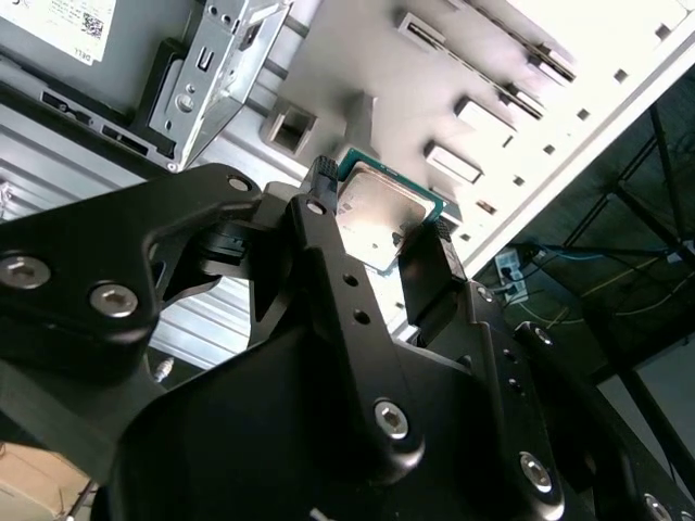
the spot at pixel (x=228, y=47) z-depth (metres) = 0.21
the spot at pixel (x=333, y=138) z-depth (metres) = 0.41
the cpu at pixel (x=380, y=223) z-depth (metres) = 0.15
